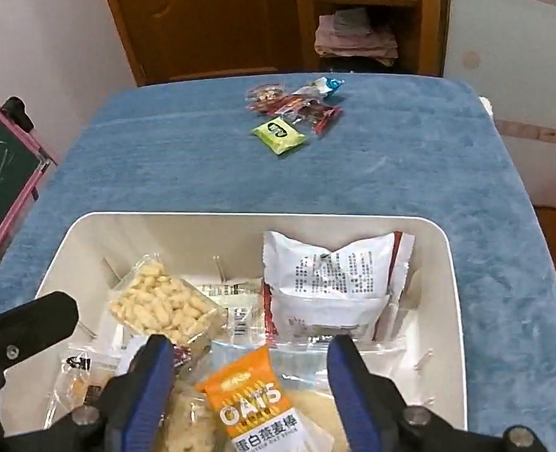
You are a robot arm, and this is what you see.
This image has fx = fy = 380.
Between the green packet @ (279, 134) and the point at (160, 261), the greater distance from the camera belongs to the green packet @ (279, 134).
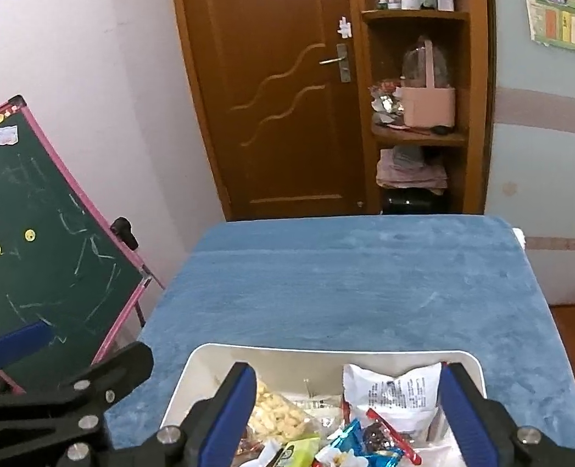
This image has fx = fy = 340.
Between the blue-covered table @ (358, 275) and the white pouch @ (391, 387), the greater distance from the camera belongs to the blue-covered table.
